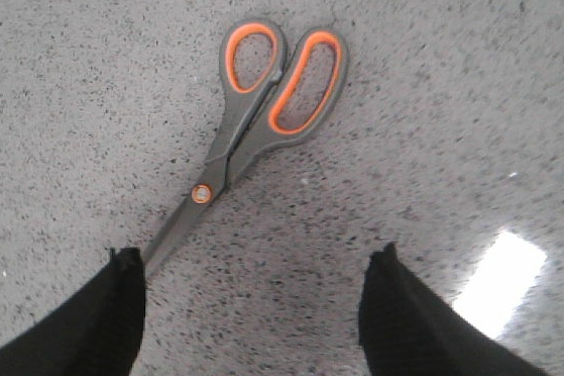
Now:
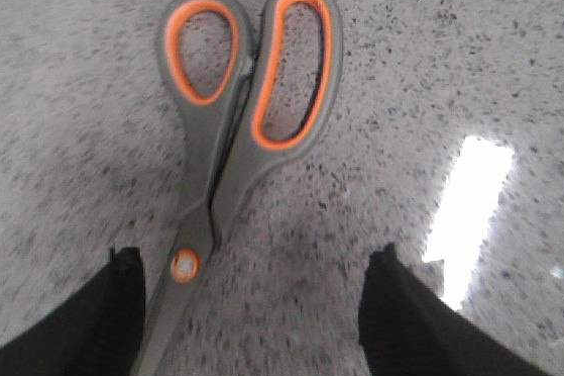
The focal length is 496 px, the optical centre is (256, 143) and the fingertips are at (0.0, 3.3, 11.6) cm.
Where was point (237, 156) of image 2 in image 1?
[254, 132]
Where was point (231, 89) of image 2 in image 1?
[262, 87]
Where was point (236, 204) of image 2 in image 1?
[246, 162]
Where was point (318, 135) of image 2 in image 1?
[312, 133]
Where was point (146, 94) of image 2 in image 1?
[205, 78]
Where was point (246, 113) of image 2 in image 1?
[268, 106]
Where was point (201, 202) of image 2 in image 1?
[222, 155]
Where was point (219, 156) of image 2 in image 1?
[242, 129]
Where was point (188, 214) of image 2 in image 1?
[212, 161]
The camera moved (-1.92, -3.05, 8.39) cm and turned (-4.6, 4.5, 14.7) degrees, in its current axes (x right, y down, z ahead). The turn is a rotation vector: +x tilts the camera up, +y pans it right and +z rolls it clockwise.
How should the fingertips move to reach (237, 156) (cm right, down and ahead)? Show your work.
In image 1: (254, 132)
Lens distortion: small
Corrected for the turn = (254, 132) rotated by (4.6, -4.5, -14.7) degrees = (207, 98)
Shift in y = 98 - 156 = -58 px
Pixels from centre = 98 - 143 = -45 px
Depth = (focal length * move down - pixels from centre * move ahead) / shift = (496 * (-3.05) - (-45) * 8.39) / (-58) = (-1512.8 - (-377.55)) / (-58) = -1135.25 / (-58) = 19.6 cm
Right of the camera = (x - centre x) * depth / focal length = (237 - 256) * 19.6 / 496 = -0.8 cm
Down from the camera = (y - centre y) * depth / focal length = (156 - 143) * 19.6 / 496 = 0.5 cm
Offset = (right, down, depth) - fingertips = (-0.8, 0.5, 19.6) - (0.0, 3.3, 11.6) = (-0.8, -2.8, 8.0) cm
Between the fingers? no
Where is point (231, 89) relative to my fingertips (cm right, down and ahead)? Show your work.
In image 1: (262, 87)
Lens distortion: small
Corrected for the turn = (262, 87) rotated by (4.6, -4.5, -14.7) degrees = (203, 52)
Shift in y = 52 - 89 = -37 px
Pixels from centre = 52 - 143 = -91 px
Depth = (focal length * move down - pixels from centre * move ahead) / shift = (496 * (-3.05) - (-91) * 8.39) / (-37) = (-1512.8 - (-763.49)) / (-37) = -749.31 / (-37) = 20.3 cm
Right of the camera = (x - centre x) * depth / focal length = (231 - 256) * 20.3 / 496 = -1.0 cm
Down from the camera = (y - centre y) * depth / focal length = (89 - 143) * 20.3 / 496 = -2.2 cm
Offset = (right, down, depth) - fingertips = (-1.0, -2.2, 20.3) - (0.0, 3.3, 11.6) = (-1.0, -5.5, 8.7) cm
Between the fingers? no
